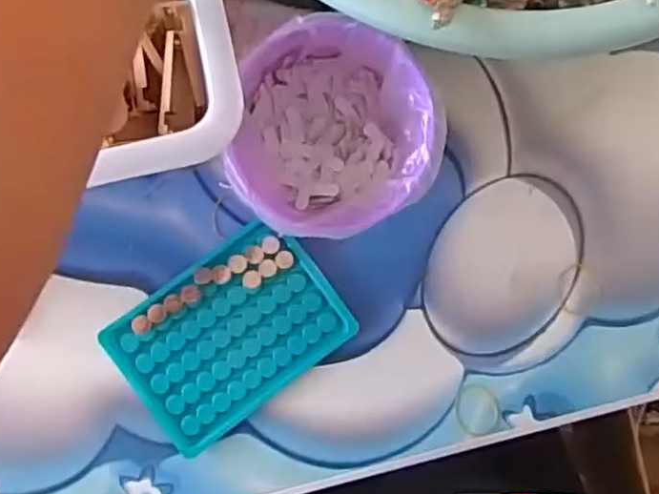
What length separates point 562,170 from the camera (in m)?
0.454

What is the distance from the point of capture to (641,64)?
45.6 cm

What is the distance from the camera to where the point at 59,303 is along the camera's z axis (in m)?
0.437

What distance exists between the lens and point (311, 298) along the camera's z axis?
0.430m

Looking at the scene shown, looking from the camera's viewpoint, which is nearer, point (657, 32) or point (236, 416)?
point (657, 32)

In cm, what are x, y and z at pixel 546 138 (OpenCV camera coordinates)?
(14.5, -7.2, 45.5)

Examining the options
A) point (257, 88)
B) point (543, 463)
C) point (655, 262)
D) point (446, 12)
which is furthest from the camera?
point (543, 463)

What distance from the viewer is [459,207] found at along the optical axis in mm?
447

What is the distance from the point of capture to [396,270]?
0.441 meters

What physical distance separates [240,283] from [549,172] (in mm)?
216

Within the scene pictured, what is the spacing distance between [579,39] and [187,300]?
26.5 cm

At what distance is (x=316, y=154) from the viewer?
0.410 meters

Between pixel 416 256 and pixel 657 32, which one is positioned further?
pixel 416 256

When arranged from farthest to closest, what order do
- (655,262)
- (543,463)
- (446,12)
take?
(543,463) > (655,262) > (446,12)

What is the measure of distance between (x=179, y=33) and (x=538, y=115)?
24.4 centimetres

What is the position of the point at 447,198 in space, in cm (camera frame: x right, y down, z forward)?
(7.7, -3.1, 44.6)

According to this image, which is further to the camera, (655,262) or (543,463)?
(543,463)

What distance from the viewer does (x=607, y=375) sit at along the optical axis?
439mm

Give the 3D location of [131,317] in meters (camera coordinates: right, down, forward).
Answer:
(-0.121, 0.043, 0.418)

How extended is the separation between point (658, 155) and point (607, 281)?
3.62 inches

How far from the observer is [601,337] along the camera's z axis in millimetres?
443

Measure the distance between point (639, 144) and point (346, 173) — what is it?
0.204 m
